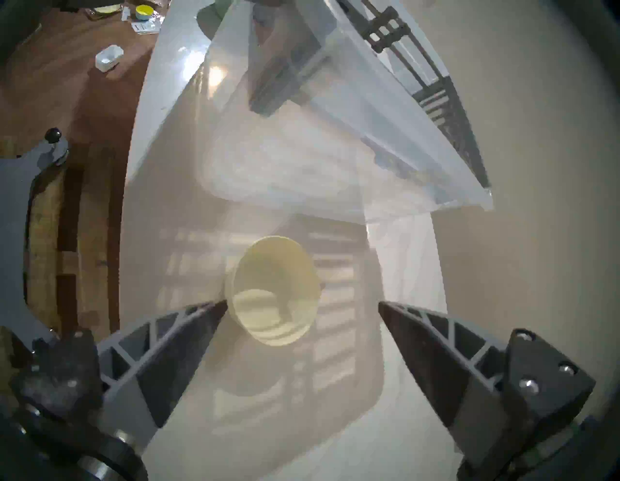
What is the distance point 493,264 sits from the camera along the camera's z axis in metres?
0.797

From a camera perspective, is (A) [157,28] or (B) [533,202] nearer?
(B) [533,202]

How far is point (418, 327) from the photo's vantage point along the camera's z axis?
82mm

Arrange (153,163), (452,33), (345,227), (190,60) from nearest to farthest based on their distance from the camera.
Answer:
1. (153,163)
2. (190,60)
3. (345,227)
4. (452,33)

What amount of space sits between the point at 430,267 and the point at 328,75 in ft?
2.409

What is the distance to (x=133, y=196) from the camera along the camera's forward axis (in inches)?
8.56

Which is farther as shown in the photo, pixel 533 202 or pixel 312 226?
pixel 533 202

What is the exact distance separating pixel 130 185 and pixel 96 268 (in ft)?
2.673

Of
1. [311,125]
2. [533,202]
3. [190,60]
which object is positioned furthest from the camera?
[533,202]

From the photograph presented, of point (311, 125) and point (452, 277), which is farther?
point (452, 277)

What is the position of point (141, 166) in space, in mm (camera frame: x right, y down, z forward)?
(-173, -74, 228)

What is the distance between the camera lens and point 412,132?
0.135 metres

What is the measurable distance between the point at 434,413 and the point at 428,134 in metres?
0.764

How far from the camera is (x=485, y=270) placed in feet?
2.681

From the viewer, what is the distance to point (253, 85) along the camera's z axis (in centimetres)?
14.6

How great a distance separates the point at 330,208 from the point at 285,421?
0.296m

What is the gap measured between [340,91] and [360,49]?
27mm

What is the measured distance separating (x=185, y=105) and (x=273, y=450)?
1.462 feet

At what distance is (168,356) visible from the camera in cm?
7.0

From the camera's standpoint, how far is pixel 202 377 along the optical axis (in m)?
0.226

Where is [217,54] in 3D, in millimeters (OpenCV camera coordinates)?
(-100, -206, 235)

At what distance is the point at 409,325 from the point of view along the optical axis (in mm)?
87

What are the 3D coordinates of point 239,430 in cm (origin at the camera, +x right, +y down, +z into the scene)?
(-7.6, 21.8, 23.5)
